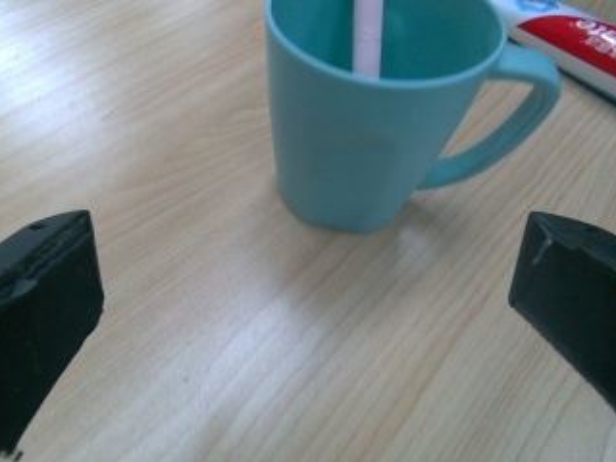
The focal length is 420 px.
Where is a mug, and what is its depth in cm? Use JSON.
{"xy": [372, 116], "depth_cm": 14.4}
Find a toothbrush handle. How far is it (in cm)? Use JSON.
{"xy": [370, 35], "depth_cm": 18.2}
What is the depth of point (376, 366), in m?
0.183
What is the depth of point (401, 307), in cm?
19.9
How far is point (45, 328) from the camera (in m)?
0.067
